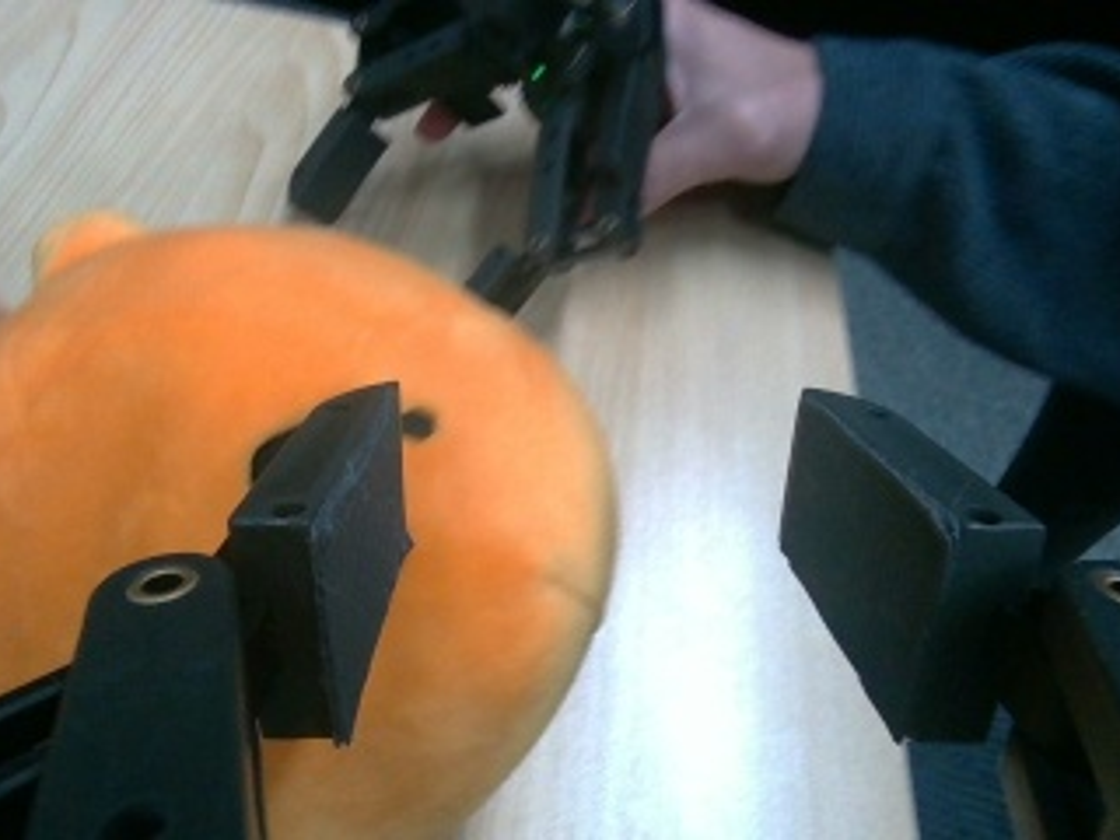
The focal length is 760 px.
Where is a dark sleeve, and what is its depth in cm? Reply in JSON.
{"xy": [1044, 187], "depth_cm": 27.2}
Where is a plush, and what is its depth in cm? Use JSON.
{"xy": [61, 463], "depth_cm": 11.4}
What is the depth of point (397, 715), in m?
0.107
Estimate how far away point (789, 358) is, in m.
0.283
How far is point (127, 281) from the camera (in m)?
0.129
